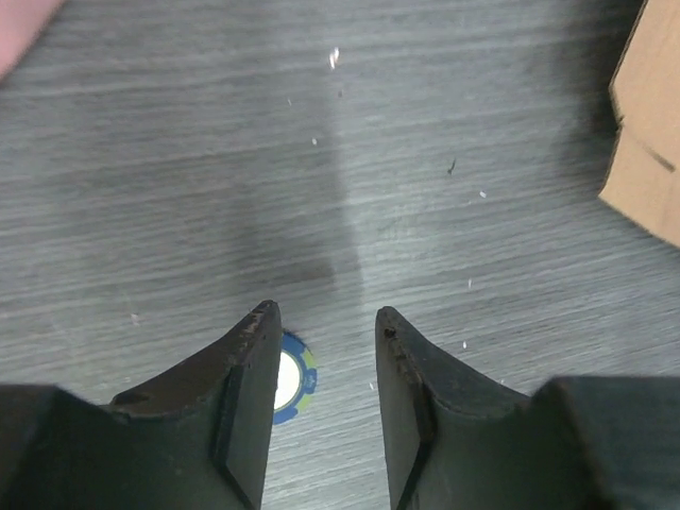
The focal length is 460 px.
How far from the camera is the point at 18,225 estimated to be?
0.468 feet

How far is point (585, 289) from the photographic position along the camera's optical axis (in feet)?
0.67

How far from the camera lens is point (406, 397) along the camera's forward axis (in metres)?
0.09

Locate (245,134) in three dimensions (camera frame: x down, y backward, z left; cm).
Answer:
(-4.0, -15.3, 3.2)

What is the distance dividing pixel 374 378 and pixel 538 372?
0.08 m

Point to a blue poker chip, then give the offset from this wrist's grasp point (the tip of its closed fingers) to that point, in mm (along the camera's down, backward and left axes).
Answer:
(298, 376), offset (28, -26, 12)

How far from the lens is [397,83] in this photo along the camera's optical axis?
16.2 centimetres

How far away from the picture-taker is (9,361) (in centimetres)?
15.1

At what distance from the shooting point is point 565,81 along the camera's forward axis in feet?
0.58

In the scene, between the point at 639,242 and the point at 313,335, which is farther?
the point at 639,242

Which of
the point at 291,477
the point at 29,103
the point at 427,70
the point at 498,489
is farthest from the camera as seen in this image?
the point at 291,477

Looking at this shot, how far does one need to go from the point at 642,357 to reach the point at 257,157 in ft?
0.66

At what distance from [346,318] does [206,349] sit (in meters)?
0.08

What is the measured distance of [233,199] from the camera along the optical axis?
0.515 ft

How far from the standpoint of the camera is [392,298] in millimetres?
181

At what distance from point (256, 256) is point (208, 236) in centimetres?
1.8

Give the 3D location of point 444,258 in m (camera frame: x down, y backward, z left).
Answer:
(0.002, -0.182, -0.041)

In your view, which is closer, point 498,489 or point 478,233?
point 498,489
